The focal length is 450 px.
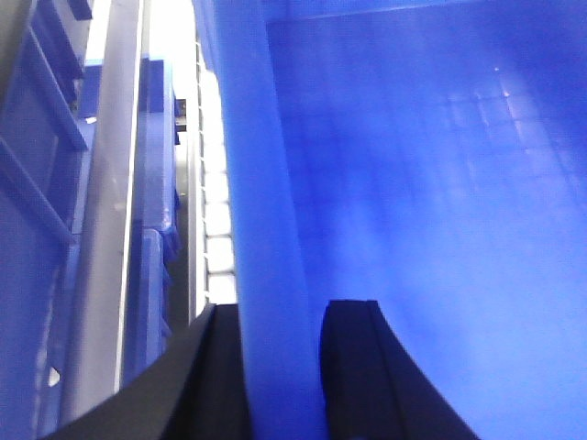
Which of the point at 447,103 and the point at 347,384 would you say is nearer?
the point at 347,384

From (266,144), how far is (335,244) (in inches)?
6.98

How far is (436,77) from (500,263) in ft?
0.441

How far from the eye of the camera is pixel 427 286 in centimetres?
26.0

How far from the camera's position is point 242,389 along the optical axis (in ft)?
0.277

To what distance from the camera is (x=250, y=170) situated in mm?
107

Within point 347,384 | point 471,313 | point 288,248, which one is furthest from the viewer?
point 471,313

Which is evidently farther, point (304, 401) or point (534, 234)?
point (534, 234)

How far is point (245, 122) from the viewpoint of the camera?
11.3 cm

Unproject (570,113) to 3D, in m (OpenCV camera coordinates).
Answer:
(0.203, -0.061, 0.321)

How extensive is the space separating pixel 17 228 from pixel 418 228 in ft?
0.807

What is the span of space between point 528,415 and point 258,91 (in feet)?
0.784

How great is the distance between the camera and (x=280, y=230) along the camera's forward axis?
10.2 cm

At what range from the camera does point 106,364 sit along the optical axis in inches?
12.21

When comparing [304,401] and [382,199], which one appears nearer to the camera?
[304,401]

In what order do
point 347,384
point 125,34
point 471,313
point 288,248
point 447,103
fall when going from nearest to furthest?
point 347,384, point 288,248, point 471,313, point 447,103, point 125,34

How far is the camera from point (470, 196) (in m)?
0.288

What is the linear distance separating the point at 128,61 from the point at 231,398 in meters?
0.434

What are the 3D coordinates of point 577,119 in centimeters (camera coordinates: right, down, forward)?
(20.7, -5.6, 32.0)

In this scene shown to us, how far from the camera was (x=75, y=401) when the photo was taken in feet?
0.968

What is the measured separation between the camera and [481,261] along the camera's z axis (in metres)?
0.270

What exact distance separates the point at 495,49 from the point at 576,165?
10.1 cm

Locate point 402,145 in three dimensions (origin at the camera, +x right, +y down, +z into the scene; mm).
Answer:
(79, -36, 299)
